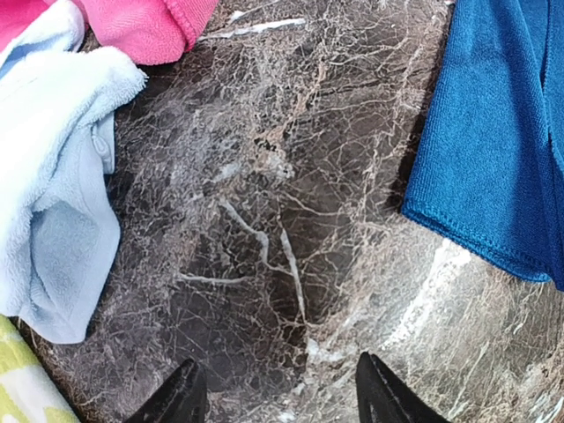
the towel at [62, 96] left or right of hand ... Left
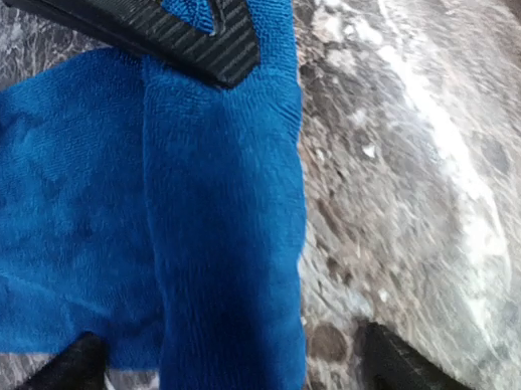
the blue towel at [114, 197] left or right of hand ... Left
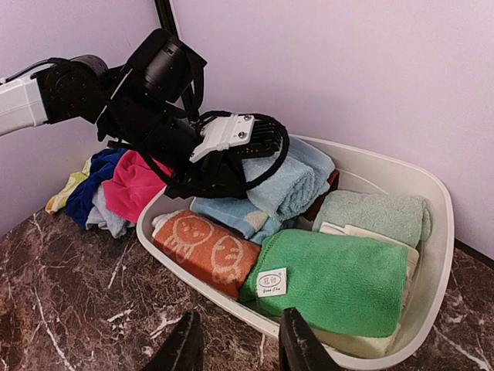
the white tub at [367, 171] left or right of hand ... Right
